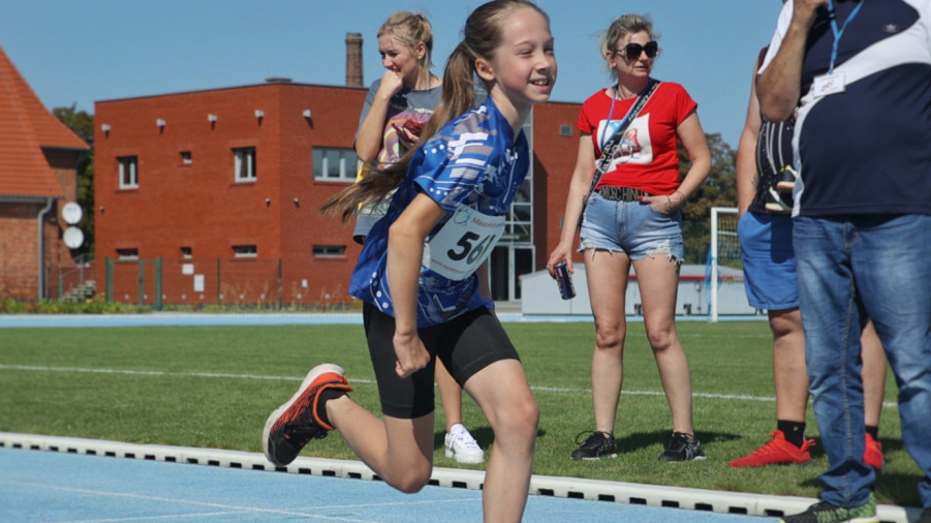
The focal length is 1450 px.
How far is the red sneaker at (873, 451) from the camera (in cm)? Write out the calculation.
Edges: (871, 433), (871, 467)
Physical span across the view ~ 17.5 cm
Span in pixels = 467 - 433 = 34 px
Depth = focal length * physical span / span in pixels = 1450 * 17.5 / 34 = 746.3 cm
